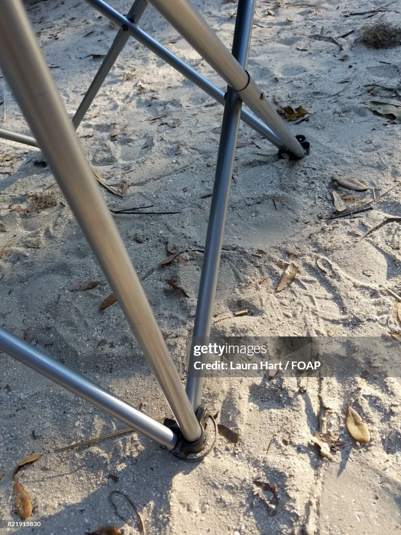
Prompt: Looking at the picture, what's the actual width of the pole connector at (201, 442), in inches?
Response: 2.1 inches.

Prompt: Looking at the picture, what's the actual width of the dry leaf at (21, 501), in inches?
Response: 0.6 inches.

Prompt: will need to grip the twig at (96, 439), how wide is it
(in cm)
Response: 0.4 centimeters.

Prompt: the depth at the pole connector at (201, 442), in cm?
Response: 67.6 centimeters.

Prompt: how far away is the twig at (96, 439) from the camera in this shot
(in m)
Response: 0.709 meters.

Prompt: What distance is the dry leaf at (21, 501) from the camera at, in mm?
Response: 672 millimeters.

